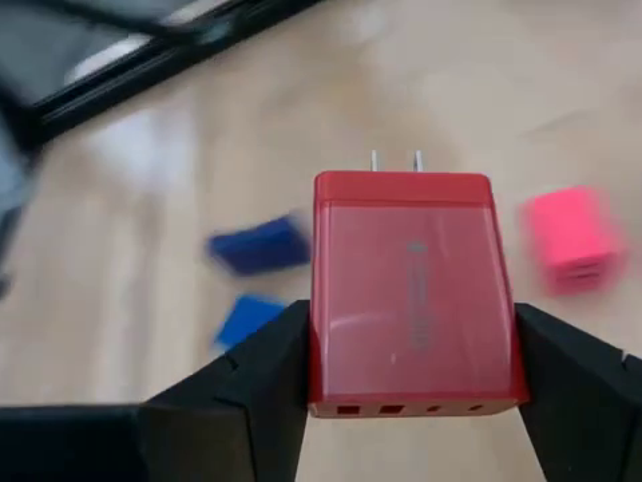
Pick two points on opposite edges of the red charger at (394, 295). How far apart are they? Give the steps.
Physical size: about 4.2 cm
Endpoints: (312, 295), (510, 295)
Size in pixels = 510 - 312 = 198 px
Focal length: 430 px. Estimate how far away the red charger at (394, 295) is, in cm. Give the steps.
Depth = focal length * physical size / size in pixels = 430 * 4.2 / 198 = 9.1 cm
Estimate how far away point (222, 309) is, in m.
0.280
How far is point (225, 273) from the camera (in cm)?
29.7
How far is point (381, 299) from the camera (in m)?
0.090
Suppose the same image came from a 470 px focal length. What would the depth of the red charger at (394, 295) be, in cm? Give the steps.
Depth = focal length * physical size / size in pixels = 470 * 4.2 / 198 = 10.0 cm
